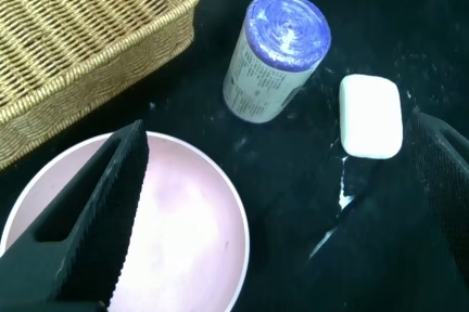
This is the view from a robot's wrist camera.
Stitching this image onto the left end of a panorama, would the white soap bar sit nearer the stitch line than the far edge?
yes

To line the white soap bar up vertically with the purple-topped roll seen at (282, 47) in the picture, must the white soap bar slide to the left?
yes

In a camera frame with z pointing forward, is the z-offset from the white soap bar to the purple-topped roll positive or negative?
negative

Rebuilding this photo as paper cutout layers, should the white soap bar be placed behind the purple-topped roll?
yes

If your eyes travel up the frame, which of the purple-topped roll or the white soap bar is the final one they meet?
the purple-topped roll

